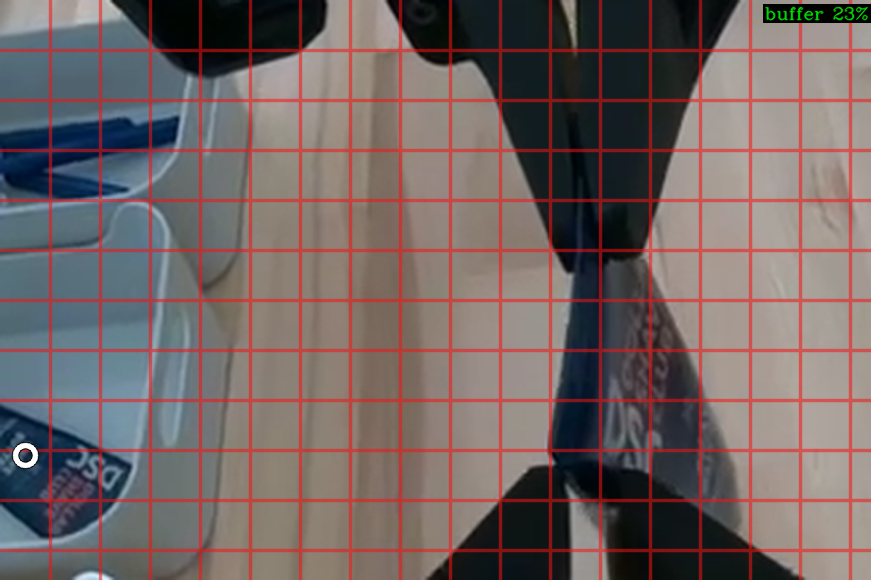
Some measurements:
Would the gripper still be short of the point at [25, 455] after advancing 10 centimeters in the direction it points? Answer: Yes.
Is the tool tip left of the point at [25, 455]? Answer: No.
